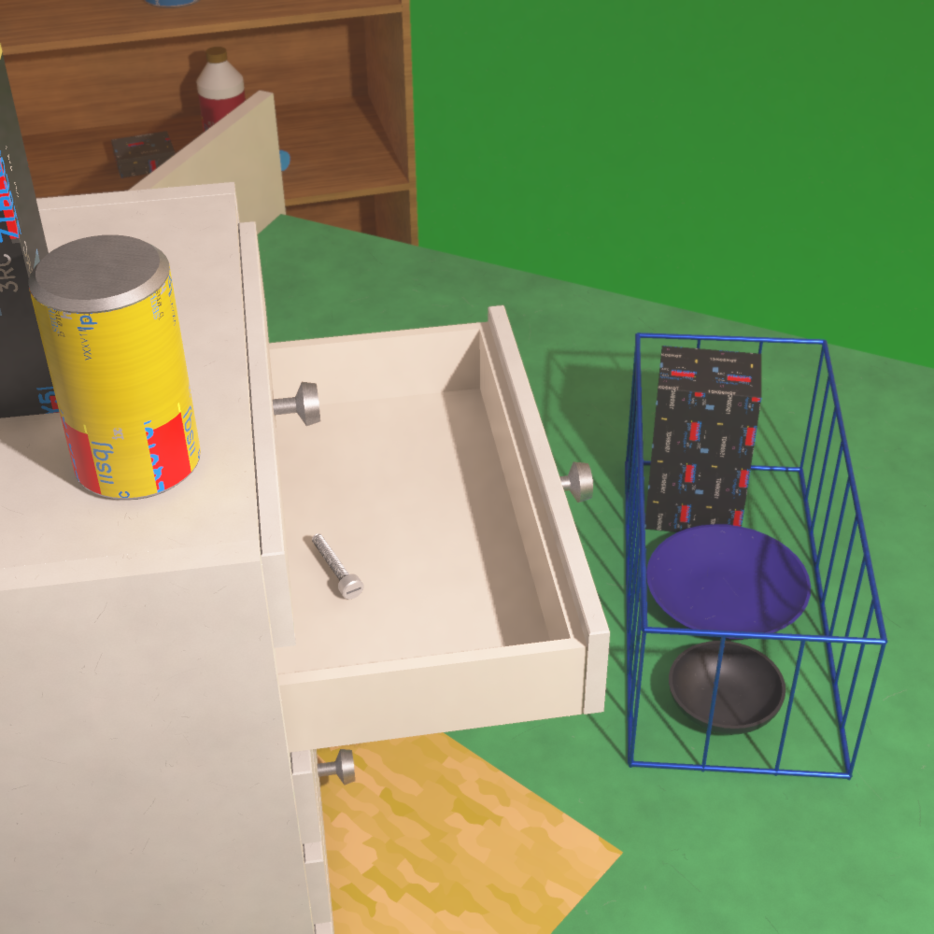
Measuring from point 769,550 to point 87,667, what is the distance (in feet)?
2.558

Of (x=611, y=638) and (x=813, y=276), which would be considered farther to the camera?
(x=813, y=276)

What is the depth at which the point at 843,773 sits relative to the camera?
3.777ft

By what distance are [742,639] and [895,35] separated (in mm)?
2967

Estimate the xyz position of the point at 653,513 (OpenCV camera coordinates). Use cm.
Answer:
(18.0, 4.5, 137.2)

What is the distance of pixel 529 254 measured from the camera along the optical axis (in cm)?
292.6

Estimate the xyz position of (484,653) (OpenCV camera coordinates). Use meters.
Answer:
(0.010, 0.106, 0.804)

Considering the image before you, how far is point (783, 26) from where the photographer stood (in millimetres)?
3806

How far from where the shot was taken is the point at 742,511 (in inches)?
53.24

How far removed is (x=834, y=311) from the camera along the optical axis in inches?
108.38

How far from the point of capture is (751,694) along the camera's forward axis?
121.8 centimetres

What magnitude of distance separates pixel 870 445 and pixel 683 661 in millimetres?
399

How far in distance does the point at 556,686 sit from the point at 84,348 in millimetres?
336

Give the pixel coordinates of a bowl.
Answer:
(738, 689)

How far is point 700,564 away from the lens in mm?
1340

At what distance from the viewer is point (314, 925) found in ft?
3.145

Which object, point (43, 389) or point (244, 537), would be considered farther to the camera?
point (43, 389)

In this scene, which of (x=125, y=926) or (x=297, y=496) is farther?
(x=297, y=496)
